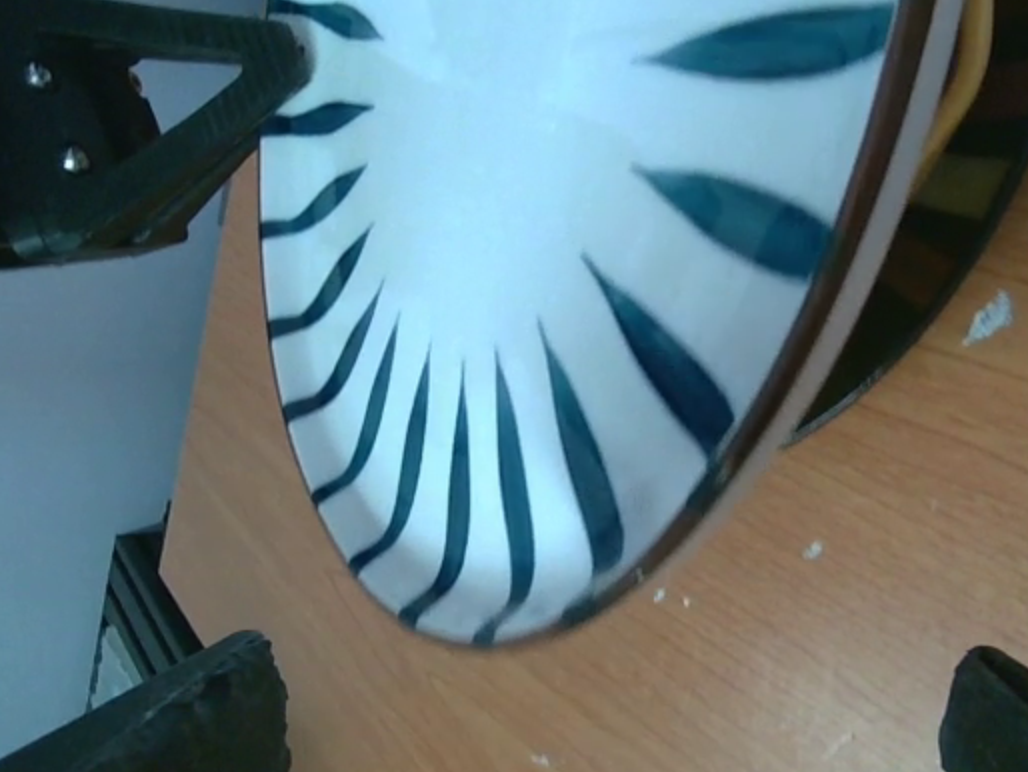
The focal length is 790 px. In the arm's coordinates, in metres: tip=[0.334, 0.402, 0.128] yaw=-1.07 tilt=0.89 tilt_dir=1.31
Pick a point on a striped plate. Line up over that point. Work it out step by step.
Striped plate: pixel (587, 169)
Going straight down, the gripper lands at: (952, 572)
Gap right in the picture ≈ -0.024 m
Gap up in the picture ≈ 0.076 m
Picture right, in the arm's axes = (cos(yaw), sin(yaw)) = (cos(-1.07), sin(-1.07)) = (0.480, -0.877)
Picture up, in the arm's axes = (-sin(yaw), cos(yaw)) = (0.877, 0.480)
Move = gap right × picture right + gap up × picture up = -0.024 × (0.480, -0.877) + 0.076 × (0.877, 0.480) = (0.055, 0.058) m
Target = tip + move = (0.334, 0.402) + (0.055, 0.058) = (0.389, 0.460) m
Distance to move = √(0.055² + 0.058²) = 0.080 m
Lined up before moving (within 0.02 m)? 0.080 ≥ 0.02, so no
